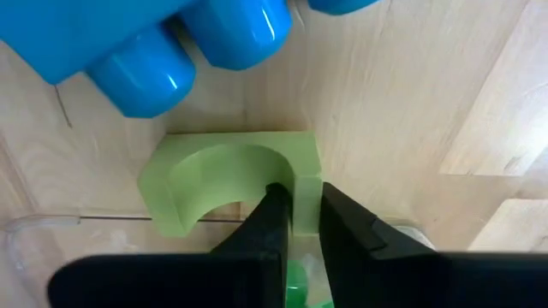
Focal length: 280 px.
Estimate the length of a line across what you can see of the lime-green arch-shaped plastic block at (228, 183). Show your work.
True span: about 6.0 cm
Endpoints: (138, 183), (322, 183)
Apparent span = 322 - 138 = 184 px
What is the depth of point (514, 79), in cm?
11.1
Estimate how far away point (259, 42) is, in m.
0.066
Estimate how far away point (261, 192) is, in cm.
11.4
